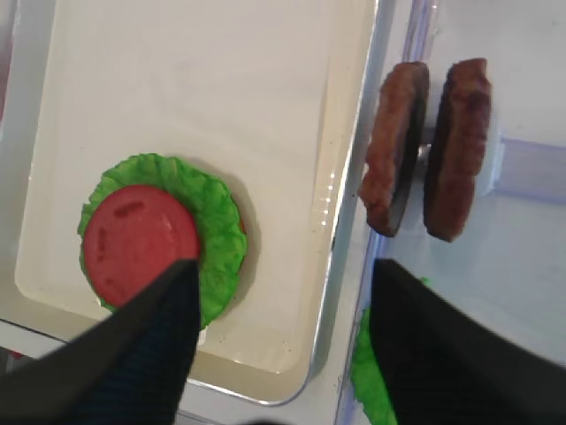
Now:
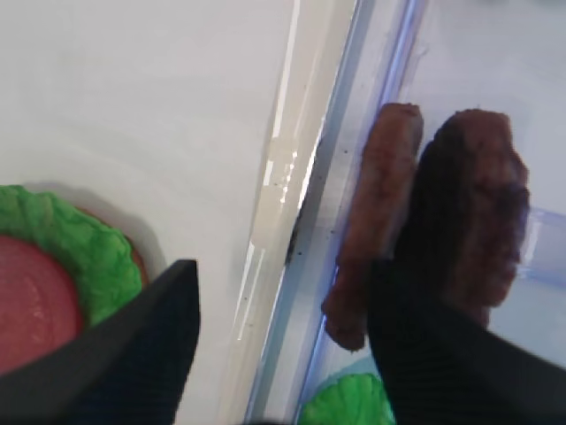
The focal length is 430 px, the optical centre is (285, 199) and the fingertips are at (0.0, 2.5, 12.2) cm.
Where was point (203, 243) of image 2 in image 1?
[280, 190]
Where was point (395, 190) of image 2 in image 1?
[399, 107]
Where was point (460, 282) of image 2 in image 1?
[449, 161]
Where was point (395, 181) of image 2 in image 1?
[398, 102]
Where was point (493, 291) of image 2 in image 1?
[472, 163]
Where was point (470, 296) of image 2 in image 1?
[456, 169]
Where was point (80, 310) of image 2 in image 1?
[198, 237]
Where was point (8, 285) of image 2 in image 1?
[150, 220]
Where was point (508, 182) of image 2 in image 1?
[474, 90]
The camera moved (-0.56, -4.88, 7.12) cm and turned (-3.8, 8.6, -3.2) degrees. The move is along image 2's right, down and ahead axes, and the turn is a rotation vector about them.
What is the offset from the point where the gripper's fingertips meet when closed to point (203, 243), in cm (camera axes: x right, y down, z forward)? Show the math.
In image 1: (280, 190)
Lens distortion: small
Corrected for the turn = (280, 190) rotated by (3.8, -8.6, 3.2) degrees = (216, 159)
Disparity in y = 159 - 243 = -84 px
Pixels from centre = 159 - 199 = -40 px
Depth = (focal length · move down - pixels from centre · move ahead) / disparity = (430 · (-4.88) - (-40) · 7.12) / (-84) = (-2098.4 - (-284.8)) / (-84) = -1813.6 / (-84) = 21.6 cm
Right of the camera = (x - centre x) · depth / focal length = (203 - 285) · 21.6 / 430 = -4.1 cm
Down from the camera = (y - centre y) · depth / focal length = (243 - 199) · 21.6 / 430 = 2.2 cm
From the fingertips = (right, down, depth) - fingertips = (-4.1, 2.2, 21.6) - (0.0, 2.5, 12.2) = (-4.1, -0.3, 9.4) cm
Would the fingertips close on that exact spot? no
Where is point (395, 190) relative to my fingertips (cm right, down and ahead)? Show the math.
In image 1: (399, 107)
Lens distortion: small
Corrected for the turn = (399, 107) rotated by (3.8, -8.6, 3.2) degrees = (339, 84)
Disparity in y = 84 - 190 = -106 px
Pixels from centre = 84 - 199 = -115 px
Depth = (focal length · move down - pixels from centre · move ahead) / disparity = (430 · (-4.88) - (-115) · 7.12) / (-106) = (-2098.4 - (-818.8)) / (-106) = -1279.6 / (-106) = 12.1 cm
Right of the camera = (x - centre x) · depth / focal length = (395 - 285) · 12.1 / 430 = 3.1 cm
Down from the camera = (y - centre y) · depth / focal length = (190 - 199) · 12.1 / 430 = -0.3 cm
From the fingertips = (right, down, depth) - fingertips = (3.1, -0.3, 12.1) - (0.0, 2.5, 12.2) = (3.1, -2.8, -0.1) cm
Would the fingertips close on that exact spot? no
